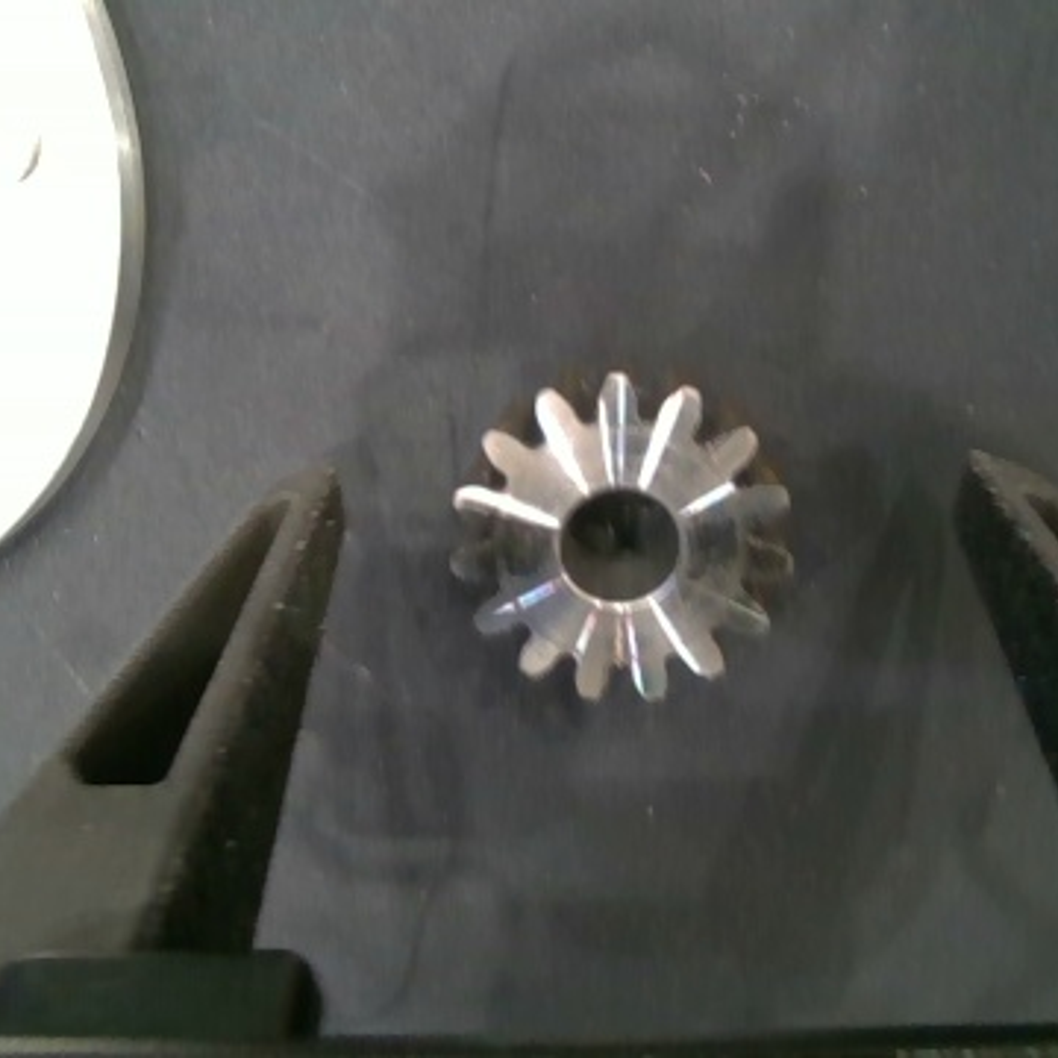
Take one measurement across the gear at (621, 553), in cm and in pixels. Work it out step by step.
Real size ~ 3.5 cm
Edge pixels: (621, 374), (621, 665)
Apparent size = 665 - 374 = 291 px
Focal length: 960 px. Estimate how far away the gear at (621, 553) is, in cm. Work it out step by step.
Depth = focal length * real size / apparent size = 960 * 3.5 / 291 = 11.5 cm
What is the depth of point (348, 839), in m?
0.164
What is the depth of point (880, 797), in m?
0.158
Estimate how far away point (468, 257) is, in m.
0.135
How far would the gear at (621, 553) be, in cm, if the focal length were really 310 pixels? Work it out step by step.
Depth = focal length * real size / apparent size = 310 * 3.5 / 291 = 3.7 cm
